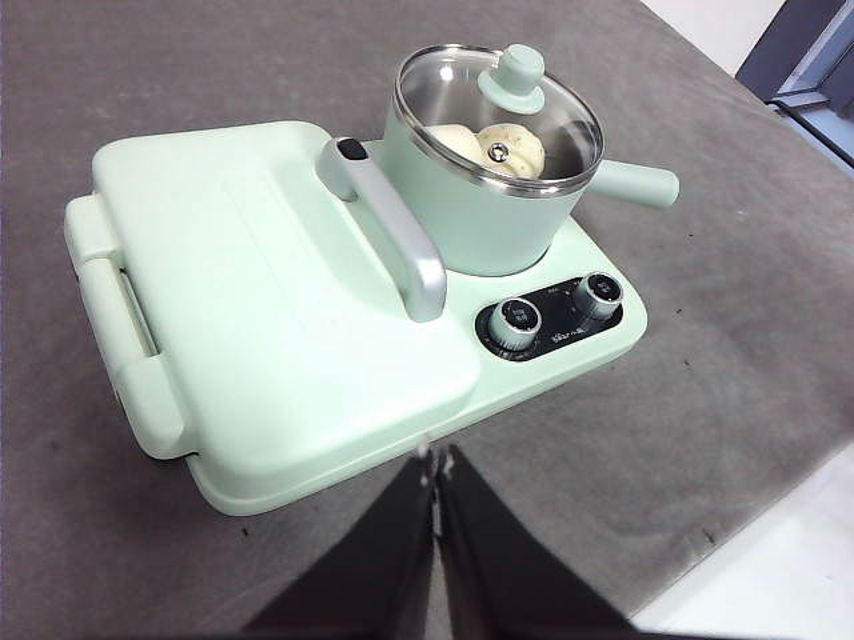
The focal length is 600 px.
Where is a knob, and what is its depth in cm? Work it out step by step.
Location: (513, 76)
Endpoints: (511, 44), (511, 111)
Apparent span = 111 − 44 = 67 px
True span ≈ 4.4 cm
Distance = focal length × true span ÷ apparent span = 600 × 4.4 ÷ 67 = 39.4 cm
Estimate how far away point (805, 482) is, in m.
0.492
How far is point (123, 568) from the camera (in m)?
0.327
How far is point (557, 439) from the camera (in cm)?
45.2
